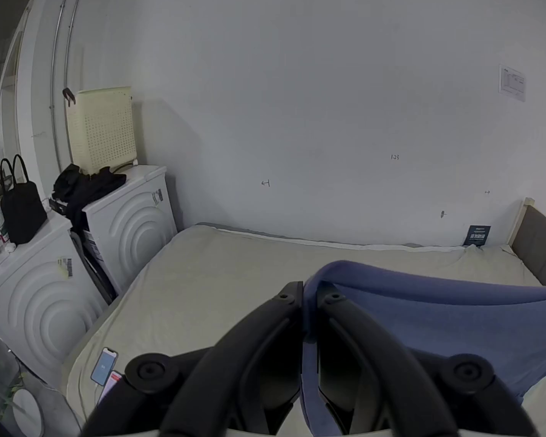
(1) Camera-to-spot at (486, 157) range?
Solution: approx. 28.0 inches
(2) Depth of the spot at (136, 146) from the viewer?
Solution: approx. 51.8 inches
(3) Where along the depth axis is the spot at (305, 4), counting from the camera?
Solution: approx. 25.5 inches
(4) So how far away from us is the spot at (479, 81) in this picture?
Solution: approx. 21.7 inches
